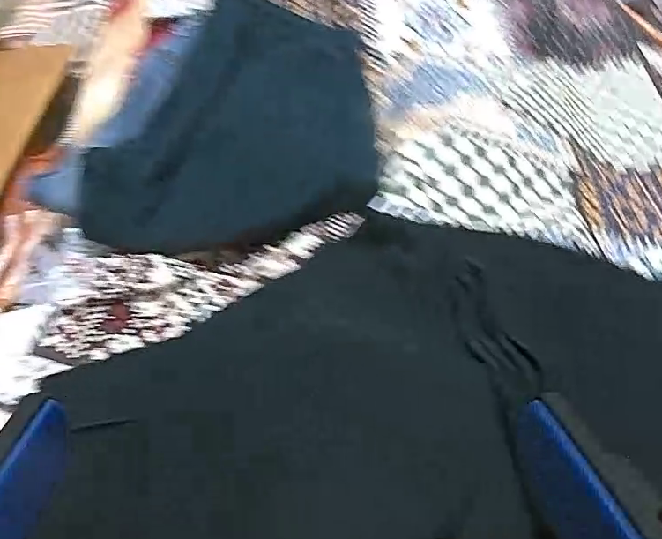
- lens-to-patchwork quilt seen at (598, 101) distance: 22.7 inches
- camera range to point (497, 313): 10.2 inches
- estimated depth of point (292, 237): 16.0 inches
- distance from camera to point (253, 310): 10.9 inches
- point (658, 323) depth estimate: 10.6 inches
